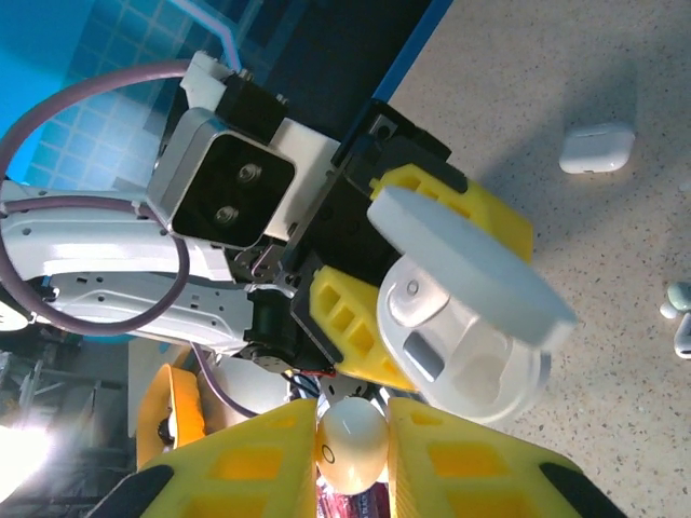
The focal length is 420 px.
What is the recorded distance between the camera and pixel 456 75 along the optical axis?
0.580 m

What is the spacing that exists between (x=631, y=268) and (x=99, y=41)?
678 millimetres

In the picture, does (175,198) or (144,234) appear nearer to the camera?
(175,198)

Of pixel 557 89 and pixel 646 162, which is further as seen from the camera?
pixel 557 89

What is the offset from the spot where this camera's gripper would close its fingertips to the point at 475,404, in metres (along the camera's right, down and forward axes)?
(0.033, 0.003, 0.019)

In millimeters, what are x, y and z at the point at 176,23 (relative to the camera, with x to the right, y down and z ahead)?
(-239, -337, 586)

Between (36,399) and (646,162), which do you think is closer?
(646,162)

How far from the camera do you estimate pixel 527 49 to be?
1.627 feet

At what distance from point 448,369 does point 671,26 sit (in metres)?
0.442

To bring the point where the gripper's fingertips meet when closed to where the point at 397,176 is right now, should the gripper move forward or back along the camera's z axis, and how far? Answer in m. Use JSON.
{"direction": "forward", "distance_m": 0.056}

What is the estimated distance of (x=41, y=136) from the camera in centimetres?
59.4

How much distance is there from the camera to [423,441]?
70 millimetres

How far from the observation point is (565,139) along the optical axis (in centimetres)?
39.8

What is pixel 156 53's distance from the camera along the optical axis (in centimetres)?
59.5

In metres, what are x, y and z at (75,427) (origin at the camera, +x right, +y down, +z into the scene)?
(-2.335, 1.414, 3.589)

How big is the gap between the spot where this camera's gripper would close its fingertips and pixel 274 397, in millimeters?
606

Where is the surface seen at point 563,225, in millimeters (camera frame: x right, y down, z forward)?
(201, -36, 392)

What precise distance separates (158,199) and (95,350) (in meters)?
4.637

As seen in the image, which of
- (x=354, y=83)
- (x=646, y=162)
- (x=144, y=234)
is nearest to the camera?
(x=144, y=234)

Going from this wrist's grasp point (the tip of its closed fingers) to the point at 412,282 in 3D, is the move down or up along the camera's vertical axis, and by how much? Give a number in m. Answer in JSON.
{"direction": "up", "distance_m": 0.029}

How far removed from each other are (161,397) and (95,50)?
0.658 metres

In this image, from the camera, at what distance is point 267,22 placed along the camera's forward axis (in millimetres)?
628

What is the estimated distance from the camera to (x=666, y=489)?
0.910ft

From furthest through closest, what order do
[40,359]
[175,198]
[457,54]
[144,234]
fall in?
[40,359]
[457,54]
[144,234]
[175,198]

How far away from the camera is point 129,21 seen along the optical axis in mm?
565

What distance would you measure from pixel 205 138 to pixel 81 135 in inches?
23.69

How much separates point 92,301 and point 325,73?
51.1 centimetres
